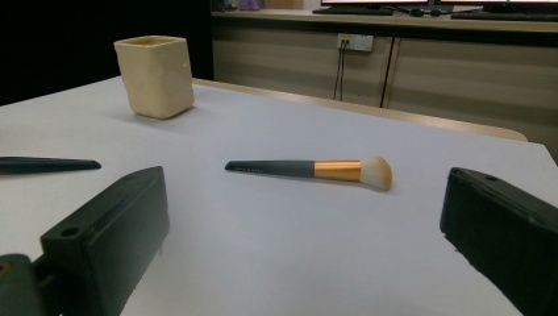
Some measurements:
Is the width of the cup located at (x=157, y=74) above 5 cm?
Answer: yes
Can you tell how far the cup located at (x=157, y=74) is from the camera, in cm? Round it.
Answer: ~40 cm
